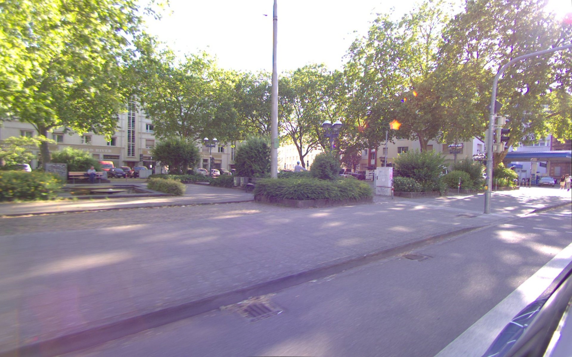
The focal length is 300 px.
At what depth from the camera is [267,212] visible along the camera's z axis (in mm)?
8894

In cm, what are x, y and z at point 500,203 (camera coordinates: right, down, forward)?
(1027, 128, 1389)

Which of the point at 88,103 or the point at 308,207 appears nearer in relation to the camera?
the point at 308,207

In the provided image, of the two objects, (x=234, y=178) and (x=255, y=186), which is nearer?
(x=255, y=186)

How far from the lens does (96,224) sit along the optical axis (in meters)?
6.49

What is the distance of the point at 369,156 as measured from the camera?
67154 mm

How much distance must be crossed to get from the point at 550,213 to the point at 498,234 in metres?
6.81

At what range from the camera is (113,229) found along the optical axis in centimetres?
614

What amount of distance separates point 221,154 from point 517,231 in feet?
205

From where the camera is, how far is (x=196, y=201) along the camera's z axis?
36.9ft

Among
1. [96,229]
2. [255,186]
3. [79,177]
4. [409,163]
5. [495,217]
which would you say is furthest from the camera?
[79,177]

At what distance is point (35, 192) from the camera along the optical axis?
10.2 m

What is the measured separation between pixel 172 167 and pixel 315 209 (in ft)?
61.5

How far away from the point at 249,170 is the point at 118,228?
12.7 m

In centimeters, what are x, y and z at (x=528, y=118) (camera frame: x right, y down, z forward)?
(1965, -434, 2354)

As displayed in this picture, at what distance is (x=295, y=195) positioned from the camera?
10.8 meters

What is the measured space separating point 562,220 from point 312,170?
8.83m

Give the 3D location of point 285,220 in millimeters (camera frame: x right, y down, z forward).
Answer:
(97, 1139, 7668)

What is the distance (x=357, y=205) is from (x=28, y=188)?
38.7ft

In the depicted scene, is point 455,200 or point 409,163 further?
point 409,163

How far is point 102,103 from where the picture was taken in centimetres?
3170

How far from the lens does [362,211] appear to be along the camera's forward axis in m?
9.89

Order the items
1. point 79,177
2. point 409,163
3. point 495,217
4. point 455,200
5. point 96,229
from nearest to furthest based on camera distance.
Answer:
1. point 96,229
2. point 495,217
3. point 455,200
4. point 409,163
5. point 79,177
